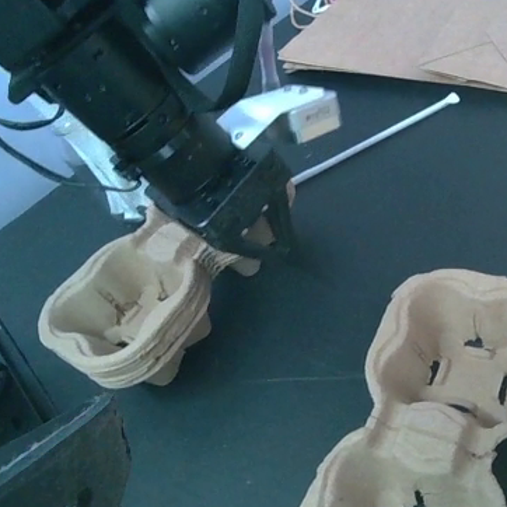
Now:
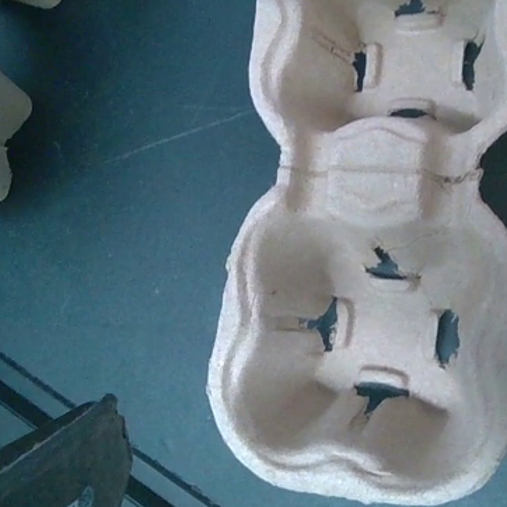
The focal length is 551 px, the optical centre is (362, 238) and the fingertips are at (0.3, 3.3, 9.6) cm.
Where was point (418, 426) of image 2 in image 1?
out of view
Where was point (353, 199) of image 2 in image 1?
[411, 449]
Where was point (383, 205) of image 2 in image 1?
[429, 458]
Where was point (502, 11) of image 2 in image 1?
out of view
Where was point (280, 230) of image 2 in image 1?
[358, 457]
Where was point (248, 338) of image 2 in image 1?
out of view
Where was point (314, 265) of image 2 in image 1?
[369, 493]
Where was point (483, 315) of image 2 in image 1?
out of view
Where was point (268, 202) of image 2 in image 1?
[357, 435]
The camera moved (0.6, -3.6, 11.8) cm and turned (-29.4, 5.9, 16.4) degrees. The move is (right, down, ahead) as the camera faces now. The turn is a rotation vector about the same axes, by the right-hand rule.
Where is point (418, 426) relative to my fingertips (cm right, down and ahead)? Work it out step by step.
Same point in image 1: out of view, so can't triangulate
Depth by eye ≈ 19.6 cm
Right of the camera = (x - centre x) × depth / focal length = (418 - 362) × 19.6 / 551 = 2.0 cm
Down from the camera = (y - centre y) × depth / focal length = (426 - 238) × 19.6 / 551 = 6.7 cm
From the fingertips = (right, down, depth) - fingertips = (2.0, 6.7, 19.6) - (0.3, 3.3, 9.6) = (1.7, 3.4, 10.0) cm
Between the fingers? no
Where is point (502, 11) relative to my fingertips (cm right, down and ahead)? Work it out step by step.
Same point in image 1: out of view, so can't triangulate
Depth by eye ≈ 17.8 cm
Right of the camera = (x - centre x) × depth / focal length = (502 - 362) × 17.8 / 551 = 4.5 cm
Down from the camera = (y - centre y) × depth / focal length = (11 - 238) × 17.8 / 551 = -7.3 cm
From the fingertips = (right, down, depth) - fingertips = (4.5, -7.3, 17.8) - (0.3, 3.3, 9.6) = (4.2, -10.6, 8.2) cm
Between the fingers? no
